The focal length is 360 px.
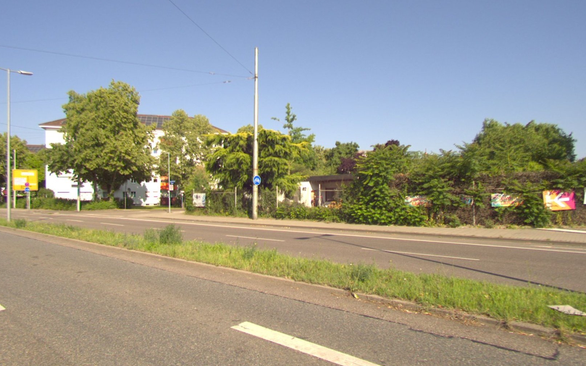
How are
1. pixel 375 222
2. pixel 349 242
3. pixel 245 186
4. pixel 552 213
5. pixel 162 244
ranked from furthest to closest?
pixel 245 186, pixel 375 222, pixel 552 213, pixel 349 242, pixel 162 244

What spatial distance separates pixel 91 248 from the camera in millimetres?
9992

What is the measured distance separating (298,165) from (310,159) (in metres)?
20.5

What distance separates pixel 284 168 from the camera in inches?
939

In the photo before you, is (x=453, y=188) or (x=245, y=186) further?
(x=245, y=186)

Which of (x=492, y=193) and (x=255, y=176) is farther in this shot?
(x=255, y=176)

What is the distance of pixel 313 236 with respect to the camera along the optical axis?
13753 millimetres

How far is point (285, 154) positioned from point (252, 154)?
313 cm

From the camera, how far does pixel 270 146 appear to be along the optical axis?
23.4m

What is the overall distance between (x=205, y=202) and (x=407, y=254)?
20.4 metres

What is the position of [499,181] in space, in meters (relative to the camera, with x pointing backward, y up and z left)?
(-16.82, 0.05, -9.26)

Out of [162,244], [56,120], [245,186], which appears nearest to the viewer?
[162,244]

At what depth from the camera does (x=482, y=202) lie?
54.9ft

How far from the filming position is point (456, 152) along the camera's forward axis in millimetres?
18201

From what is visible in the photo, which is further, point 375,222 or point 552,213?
point 375,222

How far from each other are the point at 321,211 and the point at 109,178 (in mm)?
36674

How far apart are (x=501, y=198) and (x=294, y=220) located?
34.4ft

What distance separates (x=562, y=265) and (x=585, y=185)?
10607 millimetres

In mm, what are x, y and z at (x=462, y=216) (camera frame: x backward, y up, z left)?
(-17179, -1501, -7843)

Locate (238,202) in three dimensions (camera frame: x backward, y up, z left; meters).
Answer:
(-25.82, -1.40, 3.91)

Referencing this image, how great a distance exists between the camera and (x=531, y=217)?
16.0 m

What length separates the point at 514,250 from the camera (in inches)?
392

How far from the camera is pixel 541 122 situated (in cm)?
4343
